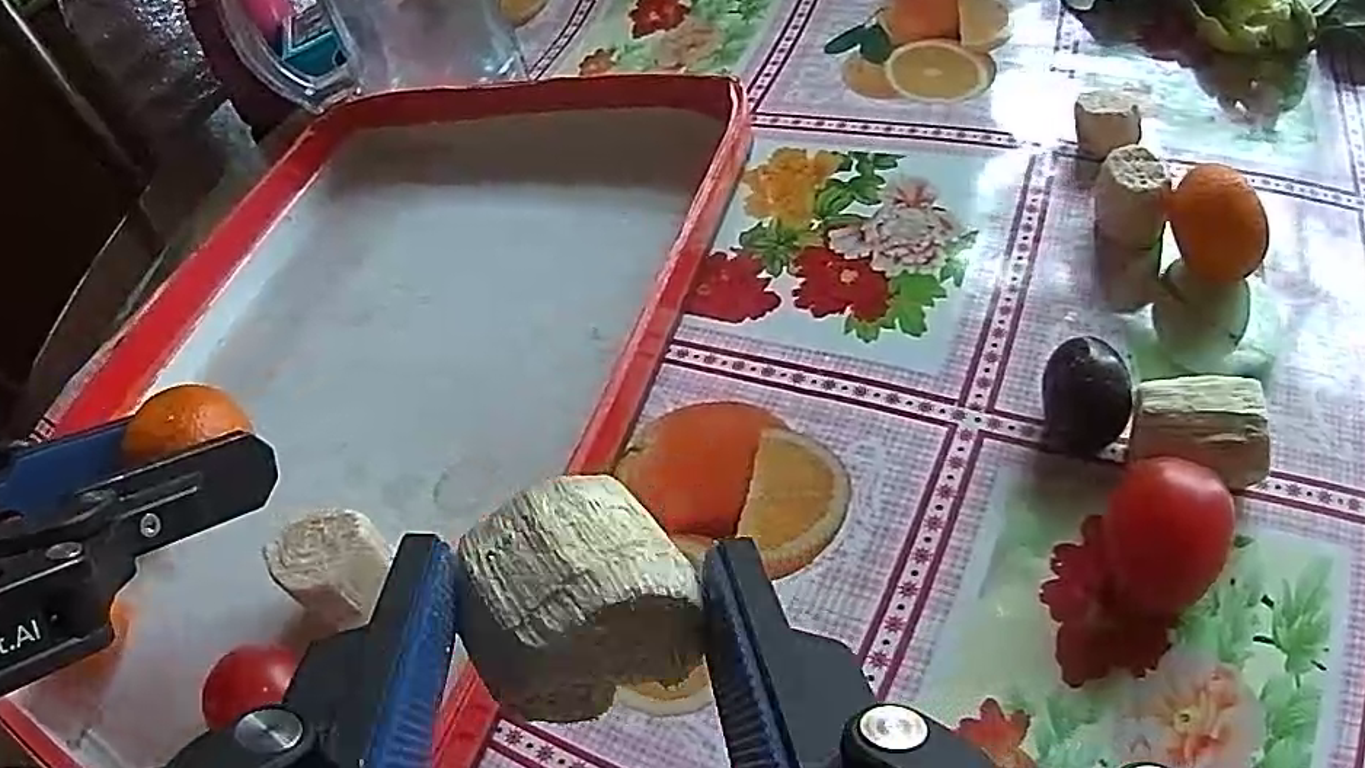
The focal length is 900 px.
Prompt: Reading the objects left to right like words in a sentence, does the tomato at pixel <1170, 522> come after or before the beige ridged chunk?
A: before B: after
Response: B: after

Prompt: Moving rightward in the image from the tomato at pixel <1170, 522>, is the gripper heading away from or toward the beige ridged chunk?
A: toward B: away from
Response: B: away from

Prompt: Relative to the dark plum, does the beige ridged chunk belong to the foreground or the background of the shot?
A: the background B: the foreground
Response: B: the foreground

Prompt: Suppose a person claims the dark plum is farther from the lens than the beige ridged chunk. Is that person wrong or right?
A: right B: wrong
Response: A: right

